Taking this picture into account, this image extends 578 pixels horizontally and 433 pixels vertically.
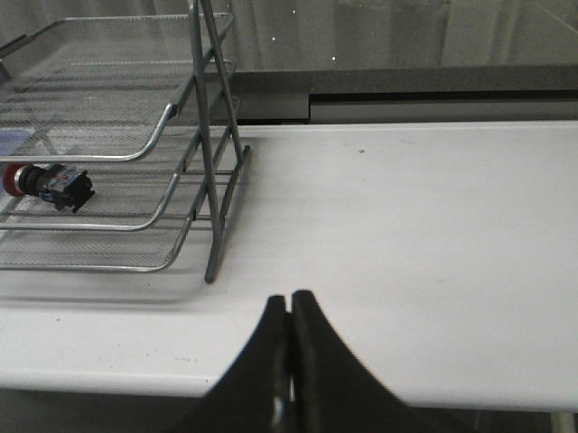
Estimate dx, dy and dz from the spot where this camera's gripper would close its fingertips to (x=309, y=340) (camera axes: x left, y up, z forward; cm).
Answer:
(-0.2, 0.6, -3.0)

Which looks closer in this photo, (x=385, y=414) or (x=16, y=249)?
(x=385, y=414)

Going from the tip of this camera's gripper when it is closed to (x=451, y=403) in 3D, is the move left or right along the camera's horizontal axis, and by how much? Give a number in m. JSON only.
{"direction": "right", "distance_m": 0.131}

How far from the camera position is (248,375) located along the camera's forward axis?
0.248 feet

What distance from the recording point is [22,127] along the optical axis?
17.28 inches

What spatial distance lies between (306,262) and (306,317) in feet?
1.316

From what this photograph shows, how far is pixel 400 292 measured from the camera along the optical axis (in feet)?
1.485

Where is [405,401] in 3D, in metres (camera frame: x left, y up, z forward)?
(-0.098, -0.161, 0.368)

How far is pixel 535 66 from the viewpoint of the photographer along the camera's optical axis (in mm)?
665

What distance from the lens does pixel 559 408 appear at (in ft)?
1.171

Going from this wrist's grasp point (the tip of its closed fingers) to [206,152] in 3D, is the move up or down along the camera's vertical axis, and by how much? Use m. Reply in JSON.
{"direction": "up", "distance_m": 0.090}

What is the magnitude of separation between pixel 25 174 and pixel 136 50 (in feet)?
0.869

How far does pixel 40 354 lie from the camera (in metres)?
0.416

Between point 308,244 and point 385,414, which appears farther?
point 308,244

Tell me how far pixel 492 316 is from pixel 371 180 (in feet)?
0.817

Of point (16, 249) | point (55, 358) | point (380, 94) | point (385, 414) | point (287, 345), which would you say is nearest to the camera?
point (385, 414)

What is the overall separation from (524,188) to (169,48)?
1.674 feet

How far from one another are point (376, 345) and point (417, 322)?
49 mm

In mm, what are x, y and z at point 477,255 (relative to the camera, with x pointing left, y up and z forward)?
(-209, -54, 489)

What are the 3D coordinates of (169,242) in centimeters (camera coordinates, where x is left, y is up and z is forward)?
(13.5, -4.2, 51.5)

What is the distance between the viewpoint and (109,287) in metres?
0.481

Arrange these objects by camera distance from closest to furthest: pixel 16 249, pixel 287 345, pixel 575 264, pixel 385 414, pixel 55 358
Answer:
pixel 385 414 → pixel 287 345 → pixel 55 358 → pixel 575 264 → pixel 16 249

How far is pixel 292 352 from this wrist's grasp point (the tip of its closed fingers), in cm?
3.0

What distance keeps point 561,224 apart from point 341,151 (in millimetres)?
303

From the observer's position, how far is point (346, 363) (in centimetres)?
7.8

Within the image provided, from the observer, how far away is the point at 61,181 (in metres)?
0.421

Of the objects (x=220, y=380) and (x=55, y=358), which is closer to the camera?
(x=220, y=380)
